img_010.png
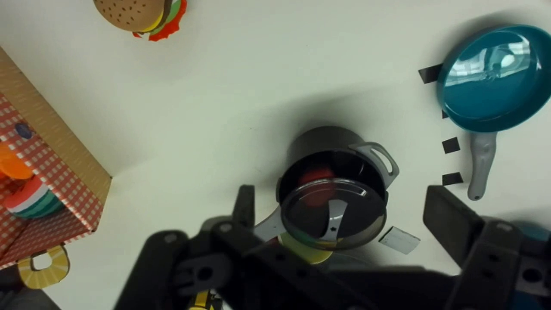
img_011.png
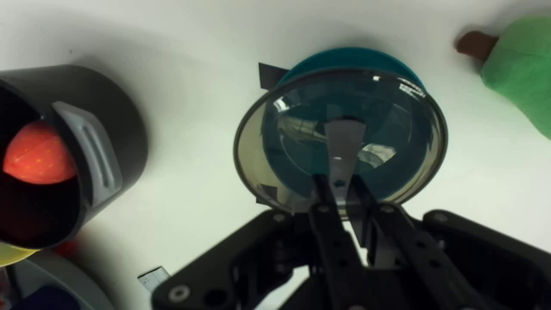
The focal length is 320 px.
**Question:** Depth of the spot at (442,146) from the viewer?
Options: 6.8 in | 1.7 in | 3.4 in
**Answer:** 6.8 in

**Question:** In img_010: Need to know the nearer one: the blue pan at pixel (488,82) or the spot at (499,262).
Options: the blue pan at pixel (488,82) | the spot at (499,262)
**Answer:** the spot at (499,262)

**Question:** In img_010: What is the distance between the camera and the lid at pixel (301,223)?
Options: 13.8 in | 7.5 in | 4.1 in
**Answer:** 13.8 in

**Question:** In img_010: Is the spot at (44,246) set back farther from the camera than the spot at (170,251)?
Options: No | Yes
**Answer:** Yes

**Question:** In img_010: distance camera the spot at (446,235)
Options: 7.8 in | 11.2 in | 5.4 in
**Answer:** 5.4 in

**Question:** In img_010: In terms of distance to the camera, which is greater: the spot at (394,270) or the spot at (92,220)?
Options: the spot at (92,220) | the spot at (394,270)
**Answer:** the spot at (92,220)

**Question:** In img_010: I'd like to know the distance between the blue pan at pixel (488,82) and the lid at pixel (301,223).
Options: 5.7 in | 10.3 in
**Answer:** 10.3 in

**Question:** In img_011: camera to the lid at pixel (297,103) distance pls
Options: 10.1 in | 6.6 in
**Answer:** 6.6 in

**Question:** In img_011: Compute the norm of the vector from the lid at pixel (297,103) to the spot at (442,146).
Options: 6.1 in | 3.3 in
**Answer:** 3.3 in

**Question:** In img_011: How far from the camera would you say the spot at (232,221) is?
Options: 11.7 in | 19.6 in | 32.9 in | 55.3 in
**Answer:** 11.7 in

